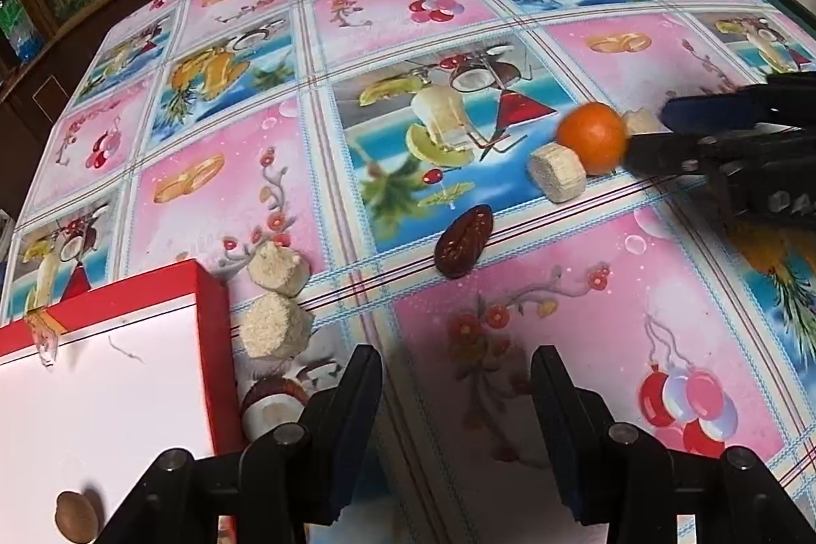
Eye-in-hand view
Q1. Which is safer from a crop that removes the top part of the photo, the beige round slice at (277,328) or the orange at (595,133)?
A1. the beige round slice

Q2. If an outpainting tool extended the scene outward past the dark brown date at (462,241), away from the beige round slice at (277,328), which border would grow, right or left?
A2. right

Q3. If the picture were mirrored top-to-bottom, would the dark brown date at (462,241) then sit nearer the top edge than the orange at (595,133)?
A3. yes

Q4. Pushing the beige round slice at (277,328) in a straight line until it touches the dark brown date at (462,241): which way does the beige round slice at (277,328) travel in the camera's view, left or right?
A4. right

